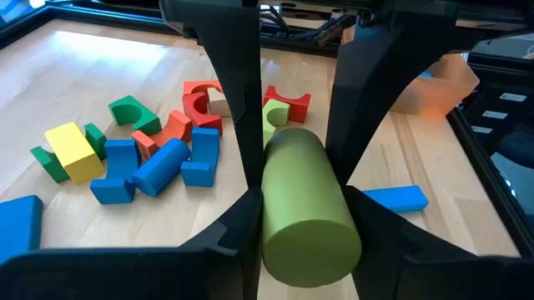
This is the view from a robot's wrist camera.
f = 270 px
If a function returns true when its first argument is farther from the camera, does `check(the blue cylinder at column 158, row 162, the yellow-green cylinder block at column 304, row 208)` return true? Yes.
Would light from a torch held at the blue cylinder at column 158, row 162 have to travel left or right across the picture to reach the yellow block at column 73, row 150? Left.
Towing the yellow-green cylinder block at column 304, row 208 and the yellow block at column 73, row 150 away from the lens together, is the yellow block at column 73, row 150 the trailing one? No.
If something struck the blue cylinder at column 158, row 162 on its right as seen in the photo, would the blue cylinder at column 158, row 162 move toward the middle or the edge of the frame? The edge.
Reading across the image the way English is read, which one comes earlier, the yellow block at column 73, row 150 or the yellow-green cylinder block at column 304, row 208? The yellow block.
